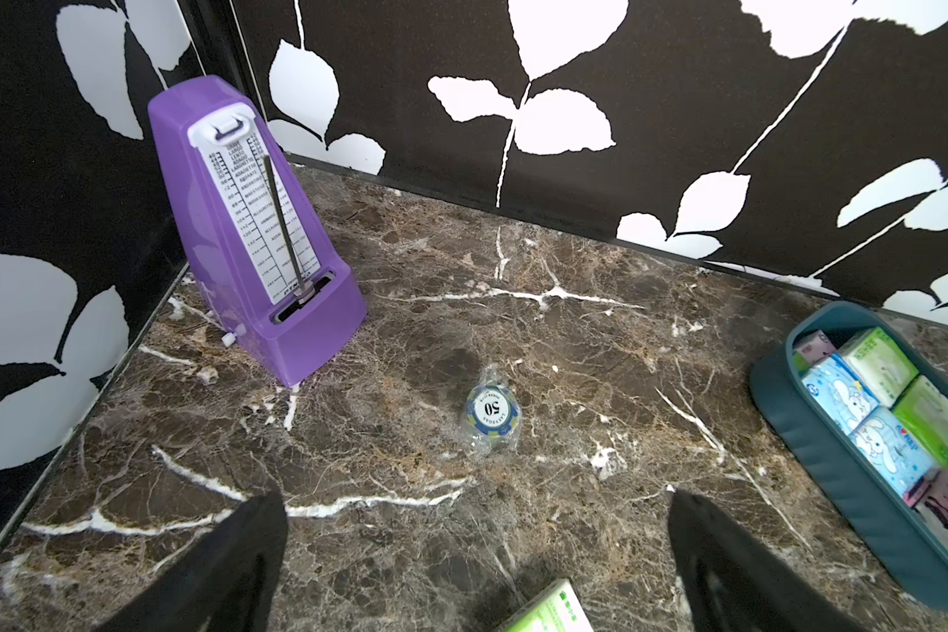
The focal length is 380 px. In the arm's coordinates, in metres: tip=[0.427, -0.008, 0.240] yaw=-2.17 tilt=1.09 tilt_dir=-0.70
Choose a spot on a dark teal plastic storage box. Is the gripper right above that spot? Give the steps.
Dark teal plastic storage box: pixel (887, 525)
Spot straight below the gripper: (423, 559)
Offset right in the picture ≈ 0.367 m
Offset up in the picture ≈ 0.022 m
Picture right, in the arm's axes = (cos(yaw), sin(yaw)) = (cos(-2.17), sin(-2.17)) = (-0.564, -0.826)
Picture up, in the arm's axes = (-sin(yaw), cos(yaw)) = (0.826, -0.564)
Move = offset right × picture right + offset up × picture up = 0.367 × (-0.564, -0.826) + 0.022 × (0.826, -0.564) = (-0.189, -0.316) m
Target = tip + move = (0.427, -0.008) + (-0.189, -0.316) = (0.238, -0.324) m
Distance to move = √((-0.189)² + (-0.316)²) = 0.368 m
Lined up (within 0.02 m)? 0.368 ≥ 0.02, so no
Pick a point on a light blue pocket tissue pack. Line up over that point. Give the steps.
Light blue pocket tissue pack: pixel (838, 392)
Spot straight below the gripper: (423, 559)
Offset right in the picture ≈ 0.361 m
Offset up in the picture ≈ 0.120 m
Picture right, in the arm's axes = (cos(yaw), sin(yaw)) = (cos(-2.17), sin(-2.17)) = (-0.564, -0.826)
Picture up, in the arm's axes = (-sin(yaw), cos(yaw)) = (0.826, -0.564)
Move = offset right × picture right + offset up × picture up = 0.361 × (-0.564, -0.826) + 0.120 × (0.826, -0.564) = (-0.104, -0.366) m
Target = tip + move = (0.427, -0.008) + (-0.104, -0.366) = (0.323, -0.374) m
Distance to move = √((-0.104)² + (-0.366)²) = 0.380 m
Lined up before the move (within 0.02 m)? 0.380 ≥ 0.02, so no
